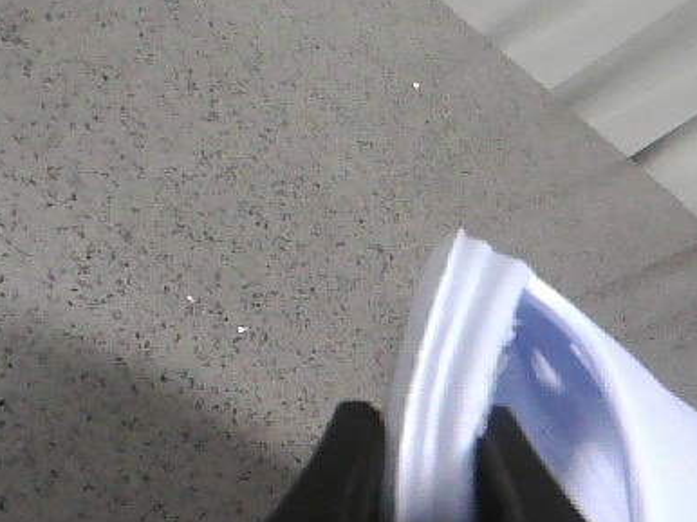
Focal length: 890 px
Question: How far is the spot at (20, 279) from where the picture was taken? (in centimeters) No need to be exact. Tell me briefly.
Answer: Relative to the camera, the spot at (20, 279) sits at a depth of 29cm.

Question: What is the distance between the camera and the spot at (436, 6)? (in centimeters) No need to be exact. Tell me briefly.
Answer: Along the camera's viewing axis, the spot at (436, 6) is 61cm out.

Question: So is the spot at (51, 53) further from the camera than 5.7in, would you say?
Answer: Yes.

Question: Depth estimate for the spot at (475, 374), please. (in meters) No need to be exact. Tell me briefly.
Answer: The depth of the spot at (475, 374) is 0.11m.

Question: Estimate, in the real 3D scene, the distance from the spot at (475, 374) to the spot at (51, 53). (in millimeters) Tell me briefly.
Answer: The spot at (51, 53) lies at a distance from the spot at (475, 374) of about 279mm.

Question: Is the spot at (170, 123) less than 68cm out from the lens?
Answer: Yes.

